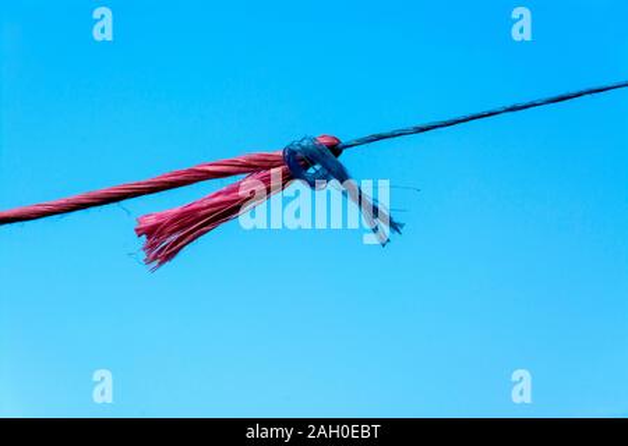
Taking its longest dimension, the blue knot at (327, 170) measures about 60 mm.
